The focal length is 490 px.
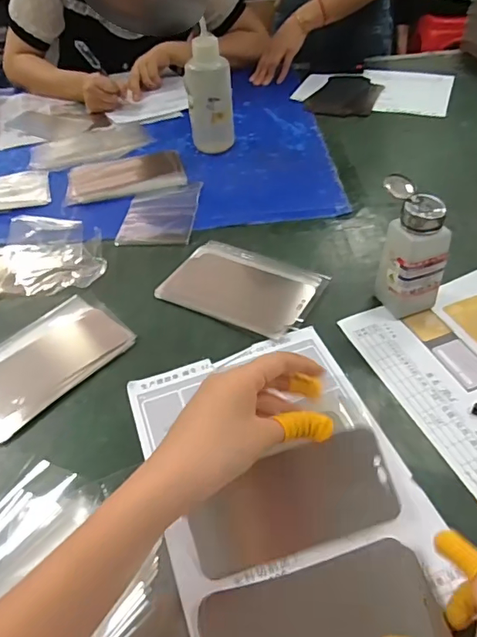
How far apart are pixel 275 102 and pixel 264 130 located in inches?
5.33

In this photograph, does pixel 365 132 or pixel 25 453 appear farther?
pixel 365 132

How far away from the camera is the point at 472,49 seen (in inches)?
41.27

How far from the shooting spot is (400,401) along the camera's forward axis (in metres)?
0.464

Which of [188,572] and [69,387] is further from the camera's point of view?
[69,387]

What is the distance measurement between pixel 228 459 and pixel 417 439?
0.221 m

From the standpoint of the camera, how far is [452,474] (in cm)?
41.5

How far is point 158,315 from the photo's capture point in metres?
0.557

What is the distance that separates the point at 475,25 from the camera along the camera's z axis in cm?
102.3

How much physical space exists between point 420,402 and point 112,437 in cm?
29.3

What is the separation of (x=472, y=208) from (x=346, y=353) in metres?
0.325

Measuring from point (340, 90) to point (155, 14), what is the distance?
390 millimetres

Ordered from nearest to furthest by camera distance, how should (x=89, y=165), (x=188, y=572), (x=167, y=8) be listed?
(x=188, y=572)
(x=89, y=165)
(x=167, y=8)

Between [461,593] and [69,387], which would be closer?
[461,593]

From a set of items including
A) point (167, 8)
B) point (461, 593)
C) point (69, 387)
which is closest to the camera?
point (461, 593)

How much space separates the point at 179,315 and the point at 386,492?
292 mm

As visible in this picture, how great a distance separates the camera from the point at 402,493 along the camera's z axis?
0.408 m

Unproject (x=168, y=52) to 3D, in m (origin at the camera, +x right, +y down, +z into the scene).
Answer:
(-0.149, -0.566, 1.034)

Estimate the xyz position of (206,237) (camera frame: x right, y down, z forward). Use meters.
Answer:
(-0.044, -0.110, 0.665)

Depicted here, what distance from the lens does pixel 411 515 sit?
0.395 m

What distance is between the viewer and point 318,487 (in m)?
0.600

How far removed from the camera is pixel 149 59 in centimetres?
101.8

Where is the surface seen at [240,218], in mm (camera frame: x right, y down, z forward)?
(3, -142, 689)
